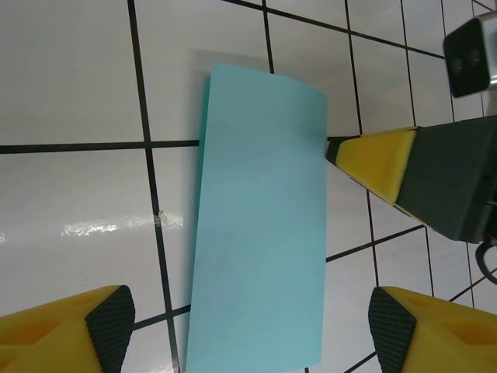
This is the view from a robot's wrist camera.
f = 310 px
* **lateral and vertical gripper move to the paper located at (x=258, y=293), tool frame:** right by 1 cm and down by 8 cm
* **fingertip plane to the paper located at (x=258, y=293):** 9 cm
